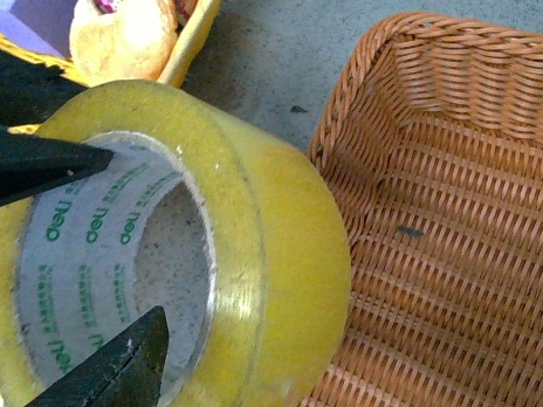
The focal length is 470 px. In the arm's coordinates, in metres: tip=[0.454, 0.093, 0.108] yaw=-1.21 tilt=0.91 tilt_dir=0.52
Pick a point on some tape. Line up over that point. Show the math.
Tape: at (210, 221)
Going straight down, the gripper lands at: (386, 369)
Offset right in the image ≈ -0.032 m
Offset up in the image ≈ 0.023 m
Image right, in the arm's axes = (cos(yaw), sin(yaw)) = (cos(-1.21), sin(-1.21)) = (0.353, -0.936)
Image up, in the arm's axes = (-sin(yaw), cos(yaw)) = (0.936, 0.353)
Move = offset right * image right + offset up * image up = -0.032 * (0.353, -0.936) + 0.023 * (0.936, 0.353) = (0.010, 0.038) m
Target = tip + move = (0.454, 0.093) + (0.010, 0.038) = (0.464, 0.131) m
Distance to move = sqrt(0.010^2 + 0.038^2) = 0.039 m
Lined up already (within 0.02 m)? 0.039 >= 0.02, so no
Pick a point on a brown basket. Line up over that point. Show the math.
Brown basket: at (501, 163)
Going straight down, the gripper lands at: (386, 369)
Offset right in the image ≈ 0.079 m
Offset up in the image ≈ 0.124 m
Image right, in the arm's axes = (cos(yaw), sin(yaw)) = (cos(-1.21), sin(-1.21)) = (0.353, -0.936)
Image up, in the arm's axes = (-sin(yaw), cos(yaw)) = (0.936, 0.353)
Move = offset right * image right + offset up * image up = 0.079 * (0.353, -0.936) + 0.124 * (0.936, 0.353) = (0.144, -0.030) m
Target = tip + move = (0.454, 0.093) + (0.144, -0.030) = (0.598, 0.063) m
Distance to move = sqrt(0.144^2 + (-0.030)^2) = 0.147 m
Lined up already (within 0.02 m)? 0.147 >= 0.02, so no
